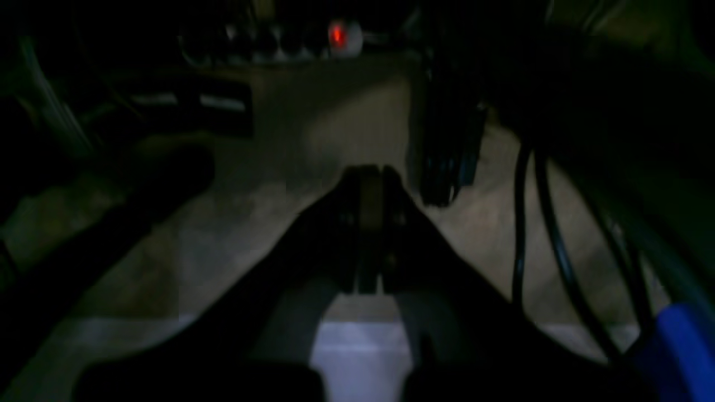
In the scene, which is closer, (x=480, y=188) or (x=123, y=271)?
(x=480, y=188)

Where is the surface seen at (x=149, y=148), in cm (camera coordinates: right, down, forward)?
(-50.2, -13.0, 70.7)

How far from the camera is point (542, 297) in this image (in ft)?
3.193

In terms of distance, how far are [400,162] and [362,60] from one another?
0.757 feet

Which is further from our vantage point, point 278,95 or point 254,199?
point 254,199

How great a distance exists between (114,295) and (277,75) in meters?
1.045

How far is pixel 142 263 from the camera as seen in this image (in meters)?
0.958

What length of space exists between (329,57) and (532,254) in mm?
757

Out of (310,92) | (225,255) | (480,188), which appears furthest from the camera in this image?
(225,255)

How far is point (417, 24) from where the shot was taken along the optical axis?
48.7cm

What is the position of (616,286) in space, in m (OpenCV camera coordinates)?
(0.773, 0.251, 0.915)

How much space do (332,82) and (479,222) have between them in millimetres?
512

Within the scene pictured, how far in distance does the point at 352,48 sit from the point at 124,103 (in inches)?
18.30

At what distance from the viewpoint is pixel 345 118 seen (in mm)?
638

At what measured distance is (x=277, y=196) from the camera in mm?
769

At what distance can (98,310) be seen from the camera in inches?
44.94

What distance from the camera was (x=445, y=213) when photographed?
2.577ft

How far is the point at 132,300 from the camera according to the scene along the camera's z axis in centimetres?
108.3

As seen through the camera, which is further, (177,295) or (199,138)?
(177,295)

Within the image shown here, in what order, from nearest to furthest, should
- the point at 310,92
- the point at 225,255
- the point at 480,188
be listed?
1. the point at 310,92
2. the point at 480,188
3. the point at 225,255

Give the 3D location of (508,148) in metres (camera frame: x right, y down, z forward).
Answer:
(0.325, -0.124, 0.677)

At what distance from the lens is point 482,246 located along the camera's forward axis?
84.9cm

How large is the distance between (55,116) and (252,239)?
48.8 cm
